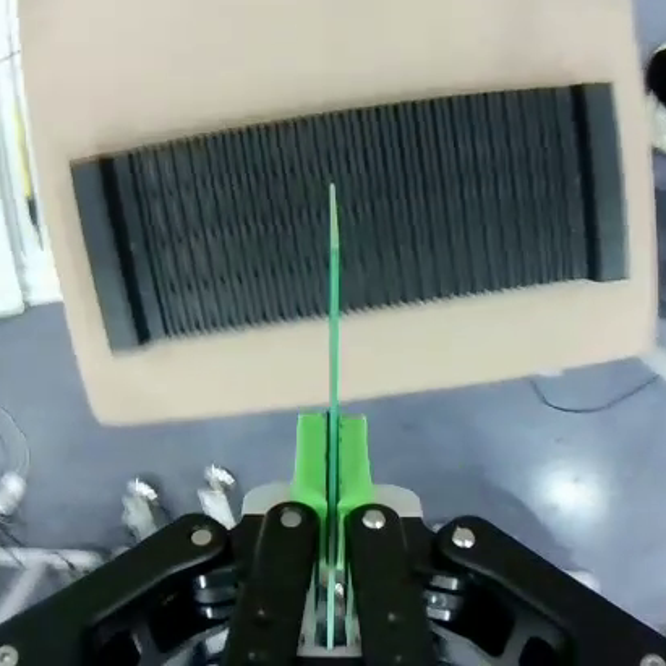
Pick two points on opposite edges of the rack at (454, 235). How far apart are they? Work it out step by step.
Actual size ≈ 17.5 cm
Opposite edges: (338, 112), (366, 308)
Size in pixels = √((366 - 338)² + (308 - 112)²) = 198 px
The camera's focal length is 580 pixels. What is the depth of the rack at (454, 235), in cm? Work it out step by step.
Depth = focal length · actual size / size in pixels = 580 · 17.5 / 198 = 51.3 cm
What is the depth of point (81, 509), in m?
1.66
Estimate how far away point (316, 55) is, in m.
0.49
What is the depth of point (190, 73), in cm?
49.5
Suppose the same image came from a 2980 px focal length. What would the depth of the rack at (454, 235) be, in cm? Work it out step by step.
Depth = focal length · actual size / size in pixels = 2980 · 17.5 / 198 = 263.4 cm
